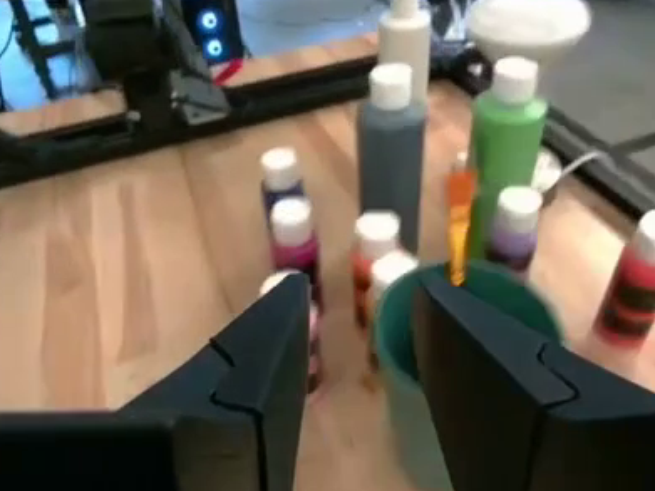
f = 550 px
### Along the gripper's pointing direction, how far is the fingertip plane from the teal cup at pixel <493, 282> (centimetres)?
About 14.7 centimetres.

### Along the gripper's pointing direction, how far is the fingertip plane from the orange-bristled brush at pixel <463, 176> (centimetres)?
About 15.6 centimetres.

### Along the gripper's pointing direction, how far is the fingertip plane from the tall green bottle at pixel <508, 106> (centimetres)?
About 27.4 centimetres.

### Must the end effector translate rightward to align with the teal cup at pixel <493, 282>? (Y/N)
Y.

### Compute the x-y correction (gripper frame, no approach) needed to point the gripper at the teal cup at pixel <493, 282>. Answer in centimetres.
7.6 centimetres right / 7.5 centimetres down.

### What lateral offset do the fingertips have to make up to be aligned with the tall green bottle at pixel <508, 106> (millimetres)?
116 millimetres right.

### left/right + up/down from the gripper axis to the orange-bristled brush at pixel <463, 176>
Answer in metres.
0.058 metres right / 0.023 metres down.

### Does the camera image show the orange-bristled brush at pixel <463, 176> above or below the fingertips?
Above.

